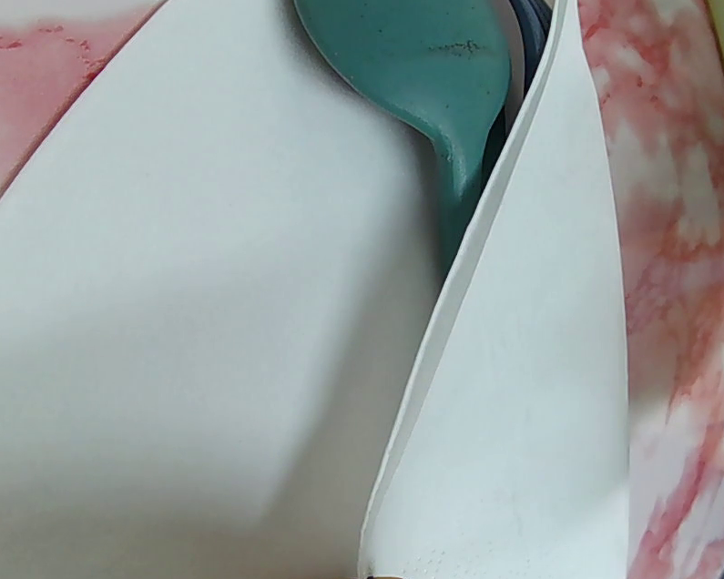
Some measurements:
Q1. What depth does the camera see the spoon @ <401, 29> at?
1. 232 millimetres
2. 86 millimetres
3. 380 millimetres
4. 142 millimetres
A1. 2

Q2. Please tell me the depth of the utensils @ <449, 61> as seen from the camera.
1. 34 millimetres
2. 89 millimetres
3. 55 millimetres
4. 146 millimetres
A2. 2

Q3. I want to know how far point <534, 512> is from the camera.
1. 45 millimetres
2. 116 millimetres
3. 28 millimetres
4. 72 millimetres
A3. 2

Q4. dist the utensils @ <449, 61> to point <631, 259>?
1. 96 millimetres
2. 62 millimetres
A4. 1

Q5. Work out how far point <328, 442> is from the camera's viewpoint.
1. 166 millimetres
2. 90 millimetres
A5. 2

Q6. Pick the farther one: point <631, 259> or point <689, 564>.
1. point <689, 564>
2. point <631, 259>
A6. 1

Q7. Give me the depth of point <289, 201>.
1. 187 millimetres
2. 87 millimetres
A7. 2

